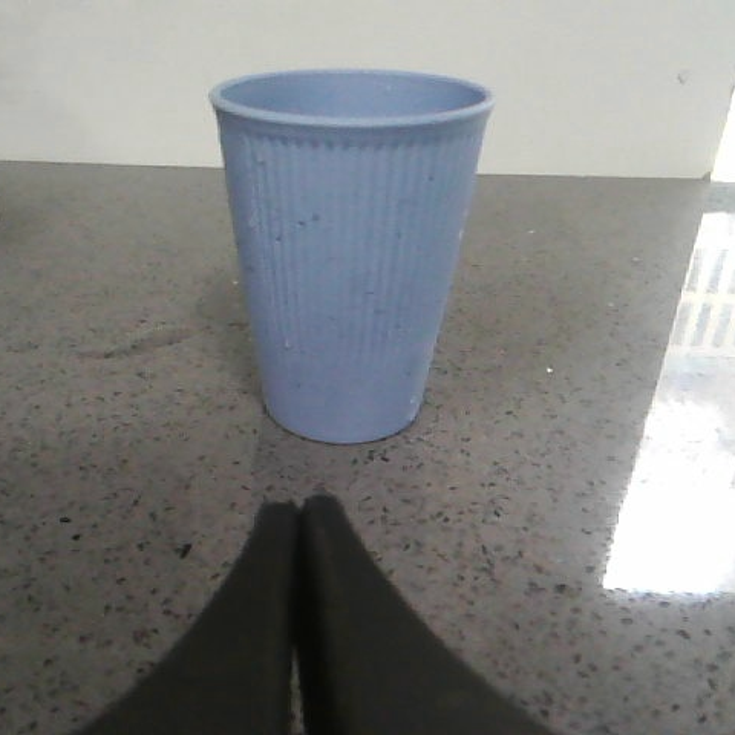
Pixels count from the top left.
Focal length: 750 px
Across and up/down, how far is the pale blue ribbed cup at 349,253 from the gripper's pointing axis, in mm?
13 mm right; 23 mm up

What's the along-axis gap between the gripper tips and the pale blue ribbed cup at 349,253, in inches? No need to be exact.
4 in

